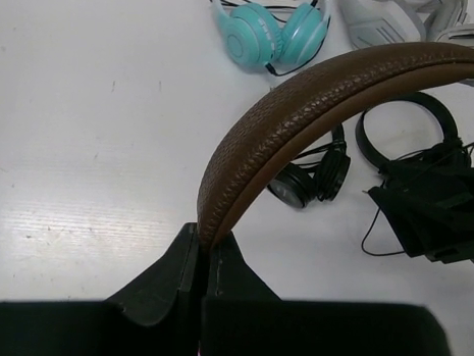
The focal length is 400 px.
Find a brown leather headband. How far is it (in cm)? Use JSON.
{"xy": [323, 96], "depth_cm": 10.7}
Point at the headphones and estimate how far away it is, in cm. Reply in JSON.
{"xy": [382, 19], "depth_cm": 55.2}
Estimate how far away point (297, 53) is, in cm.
55.4
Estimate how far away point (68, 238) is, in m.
0.507
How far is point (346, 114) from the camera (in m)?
0.107
